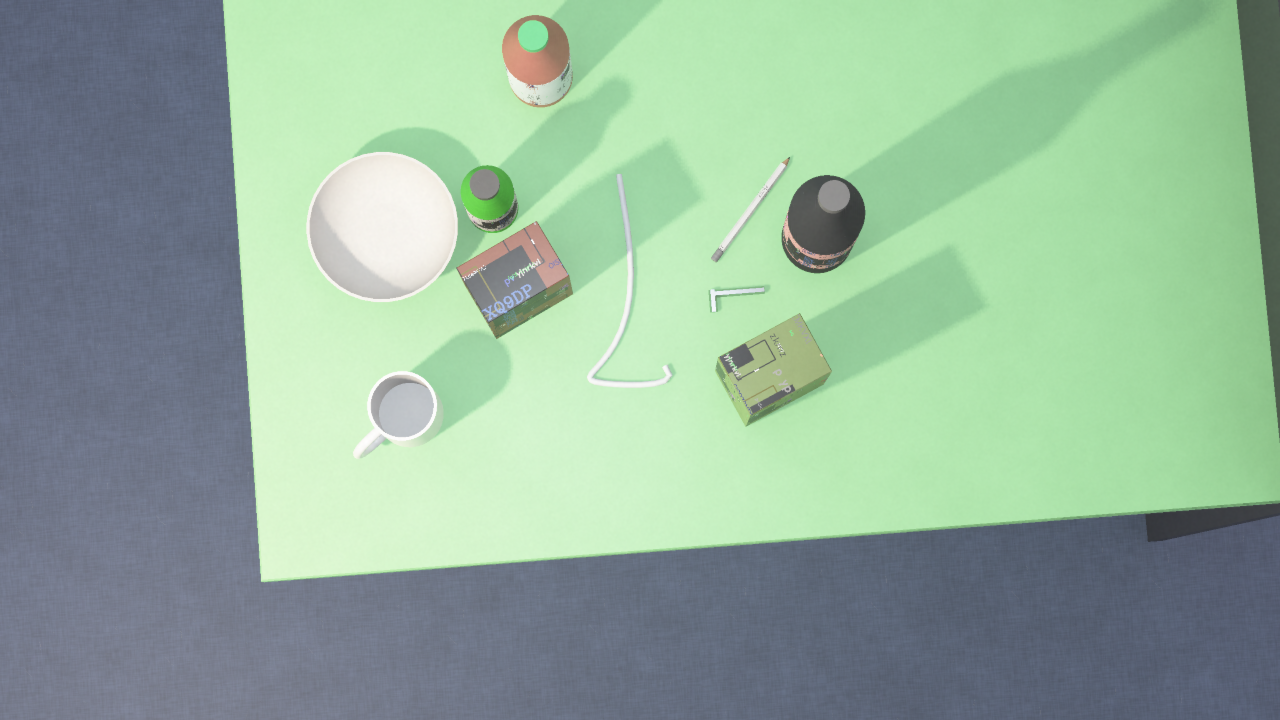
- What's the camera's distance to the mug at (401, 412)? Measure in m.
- About 3.21 meters
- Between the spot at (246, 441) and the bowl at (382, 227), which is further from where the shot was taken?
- The spot at (246, 441)
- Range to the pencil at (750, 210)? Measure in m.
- About 3.23 meters
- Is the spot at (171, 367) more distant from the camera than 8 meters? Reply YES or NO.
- NO
